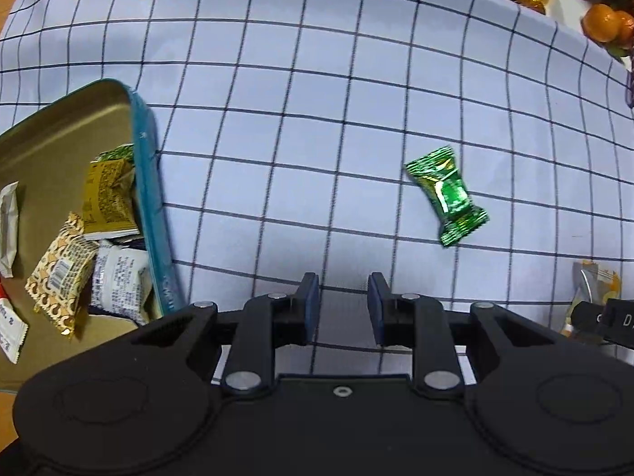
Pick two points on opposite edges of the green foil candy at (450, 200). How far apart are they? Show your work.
Real size: about 5.7 cm
Edge pixels: (428, 153), (467, 236)
Size in pixels = sqrt((467 - 428)^2 + (236 - 153)^2) = 92 px
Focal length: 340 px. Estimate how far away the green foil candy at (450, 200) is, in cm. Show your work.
Distance = focal length * real size / size in pixels = 340 * 5.7 / 92 = 21.1 cm
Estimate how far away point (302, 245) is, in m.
0.20
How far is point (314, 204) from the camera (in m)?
0.21
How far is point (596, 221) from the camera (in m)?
0.22
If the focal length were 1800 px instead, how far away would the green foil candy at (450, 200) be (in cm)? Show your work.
Distance = focal length * real size / size in pixels = 1800 * 5.7 / 92 = 111.5 cm
